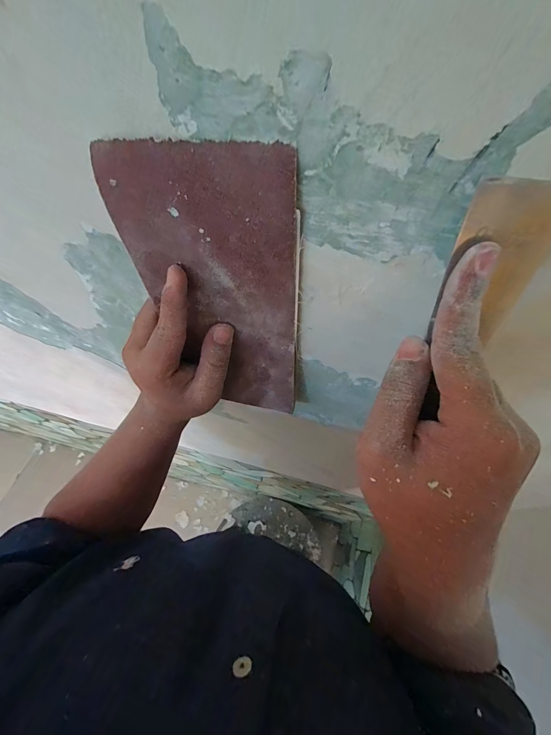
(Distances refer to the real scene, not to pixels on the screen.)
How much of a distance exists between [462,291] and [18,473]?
7.928ft

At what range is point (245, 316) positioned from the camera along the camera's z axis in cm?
22.3

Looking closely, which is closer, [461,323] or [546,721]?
[461,323]

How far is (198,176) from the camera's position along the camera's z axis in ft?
0.464

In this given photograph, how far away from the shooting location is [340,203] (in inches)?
5.72

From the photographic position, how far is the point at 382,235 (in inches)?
6.08

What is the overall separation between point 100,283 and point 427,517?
28.1 centimetres

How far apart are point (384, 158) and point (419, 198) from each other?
24mm

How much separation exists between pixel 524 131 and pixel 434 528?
161 millimetres

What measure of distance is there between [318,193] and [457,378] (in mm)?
107

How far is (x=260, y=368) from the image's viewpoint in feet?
0.905

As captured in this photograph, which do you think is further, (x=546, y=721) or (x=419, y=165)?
(x=546, y=721)

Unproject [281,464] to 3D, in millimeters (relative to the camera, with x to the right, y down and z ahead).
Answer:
(20, 320, 990)

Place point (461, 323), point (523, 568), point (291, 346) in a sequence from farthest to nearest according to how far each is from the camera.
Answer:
point (523, 568) > point (291, 346) > point (461, 323)

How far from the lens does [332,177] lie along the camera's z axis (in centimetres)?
13.6

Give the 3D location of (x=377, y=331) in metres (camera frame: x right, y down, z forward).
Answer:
(0.072, -0.026, 0.212)

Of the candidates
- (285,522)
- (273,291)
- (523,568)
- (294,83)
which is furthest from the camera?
(285,522)

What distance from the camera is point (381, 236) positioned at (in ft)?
0.509

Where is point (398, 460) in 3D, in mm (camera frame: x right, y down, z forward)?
(60, 45, 147)

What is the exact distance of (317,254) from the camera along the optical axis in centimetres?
17.3

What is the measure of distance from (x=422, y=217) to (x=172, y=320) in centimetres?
15.4

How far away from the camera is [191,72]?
0.370 ft

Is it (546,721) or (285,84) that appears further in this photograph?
(546,721)
